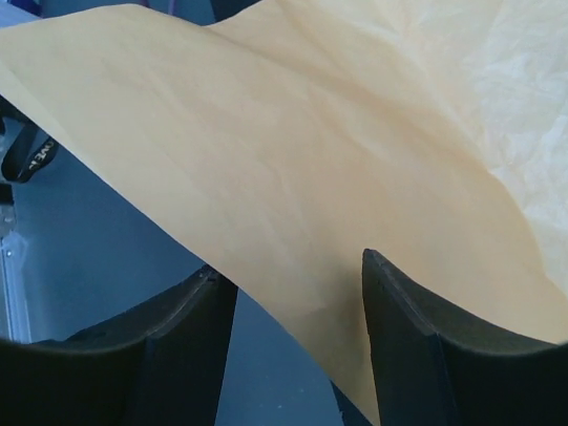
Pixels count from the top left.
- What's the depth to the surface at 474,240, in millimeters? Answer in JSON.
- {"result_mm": 231}
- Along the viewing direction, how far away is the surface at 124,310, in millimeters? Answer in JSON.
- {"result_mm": 434}
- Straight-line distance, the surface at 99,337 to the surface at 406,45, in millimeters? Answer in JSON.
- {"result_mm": 294}
